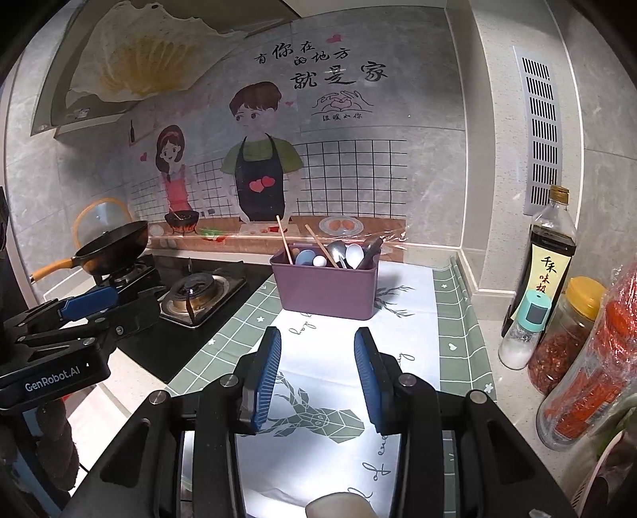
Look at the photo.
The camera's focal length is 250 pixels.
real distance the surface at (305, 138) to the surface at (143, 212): 85.6 cm.
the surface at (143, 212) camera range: 90.4 cm.
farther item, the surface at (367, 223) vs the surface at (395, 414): The surface at (367, 223).
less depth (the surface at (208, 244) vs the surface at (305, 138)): The surface at (305, 138).
